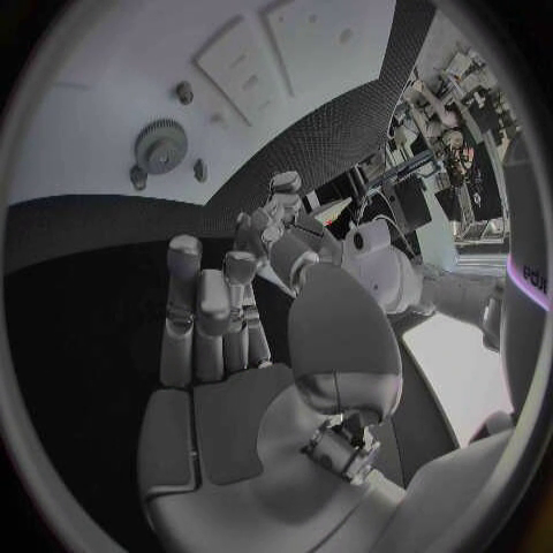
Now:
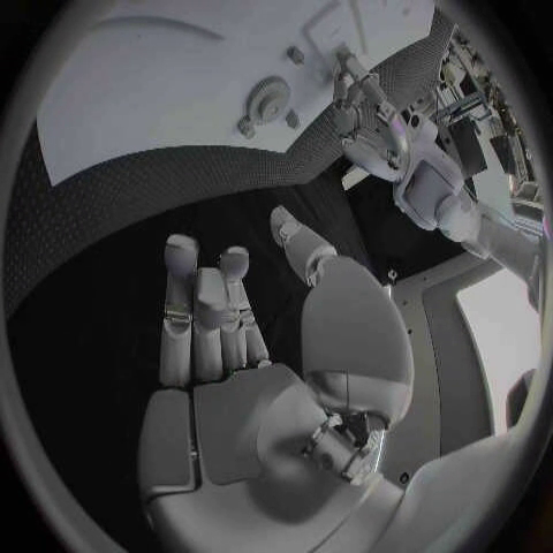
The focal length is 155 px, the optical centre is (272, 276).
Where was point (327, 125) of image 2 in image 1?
[255, 178]
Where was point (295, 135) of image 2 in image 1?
[213, 187]
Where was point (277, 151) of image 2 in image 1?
[194, 203]
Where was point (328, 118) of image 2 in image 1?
[254, 170]
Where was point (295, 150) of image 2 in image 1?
[218, 203]
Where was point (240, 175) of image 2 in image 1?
[152, 225]
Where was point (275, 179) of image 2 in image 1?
[201, 230]
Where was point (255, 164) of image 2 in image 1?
[168, 214]
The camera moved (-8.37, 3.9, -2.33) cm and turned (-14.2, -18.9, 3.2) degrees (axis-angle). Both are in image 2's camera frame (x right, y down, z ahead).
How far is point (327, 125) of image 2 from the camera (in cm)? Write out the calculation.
Same point in image 1: (255, 178)
Lens distortion: too large to triangulate
Depth by eye: about 28.7 cm
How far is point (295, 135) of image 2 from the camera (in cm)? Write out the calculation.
Same point in image 1: (213, 187)
Lens distortion: too large to triangulate
Depth by eye: about 27.1 cm
